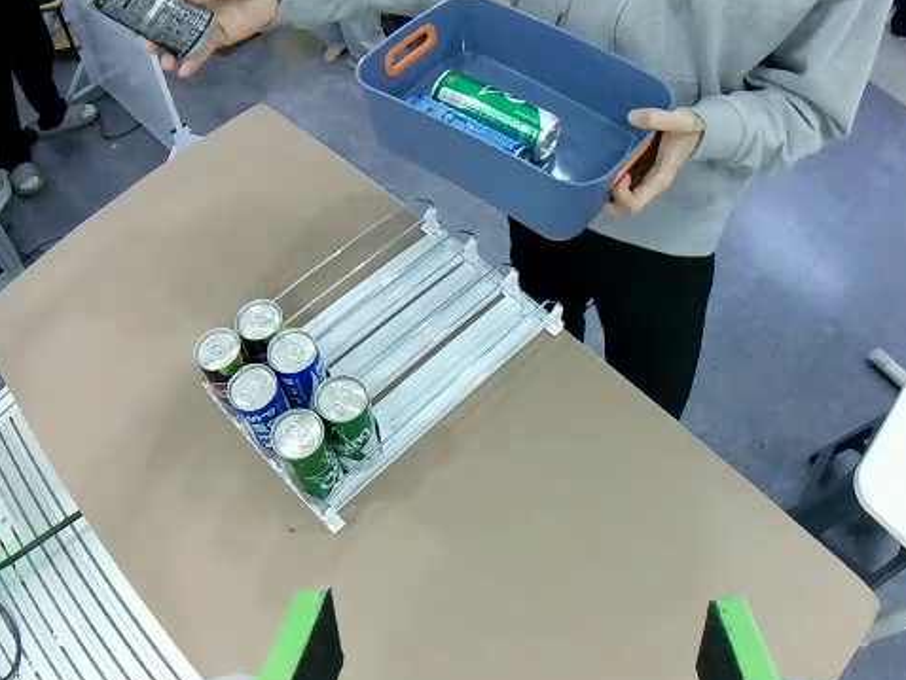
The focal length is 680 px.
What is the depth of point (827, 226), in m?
2.164
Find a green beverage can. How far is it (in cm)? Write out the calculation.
Location: (296, 436)
Opposite edges: (286, 466), (328, 445)
Apparent span = √((328 − 286)² + (466 − 445)²) = 47 px
True span ≈ 4.5 cm
Distance from the camera = focal length × true span / apparent span = 680 × 4.5 / 47 = 65.1 cm
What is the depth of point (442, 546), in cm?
72.5
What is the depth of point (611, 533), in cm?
74.2
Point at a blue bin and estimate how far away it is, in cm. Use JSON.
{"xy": [474, 35], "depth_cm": 68.4}
